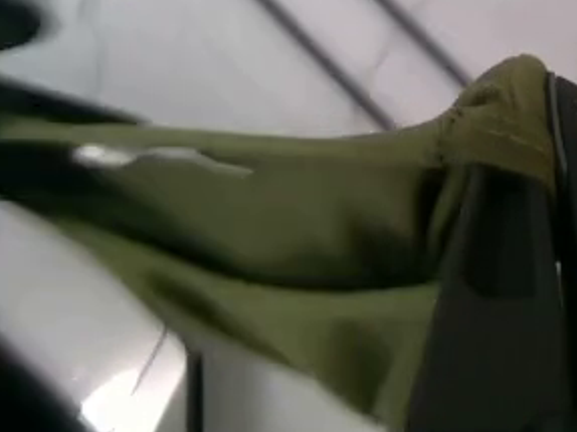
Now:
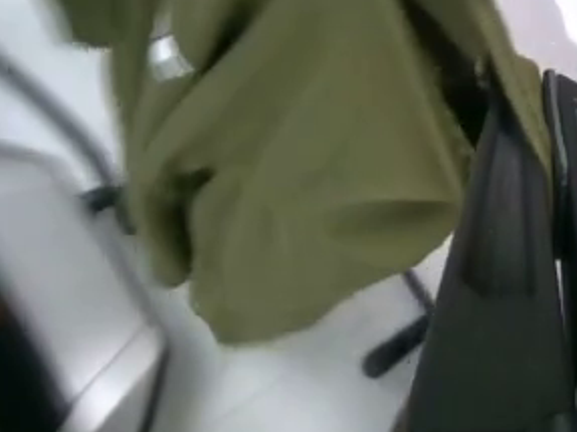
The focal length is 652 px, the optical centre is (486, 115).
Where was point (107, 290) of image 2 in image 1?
[112, 307]
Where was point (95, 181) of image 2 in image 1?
hidden
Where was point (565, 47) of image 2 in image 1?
out of view
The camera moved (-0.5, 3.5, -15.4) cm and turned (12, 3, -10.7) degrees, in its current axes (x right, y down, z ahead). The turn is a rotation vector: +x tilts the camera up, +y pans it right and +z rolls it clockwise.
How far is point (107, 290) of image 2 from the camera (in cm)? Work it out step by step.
In image 1: (112, 307)
Lens distortion: small
With the camera's turn undone = (112, 307) rotated by (-12, -3, 10.7) degrees = (-14, 389)
Shift in x = -14 − 107 = -121 px
Pixels from centre = -14 − 486 = -500 px
Depth = (focal length × move right − pixels from centre × move ahead) ÷ shift = (652 × (-0.5) − (-500) × (-15.4)) ÷ (-121) = (-326 − 7700) ÷ (-121) = -8026 ÷ (-121) = 66.3 cm
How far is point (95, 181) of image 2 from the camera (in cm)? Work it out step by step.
In image 1: hidden, so can't triangulate
Estimated depth ≈ 93.0 cm
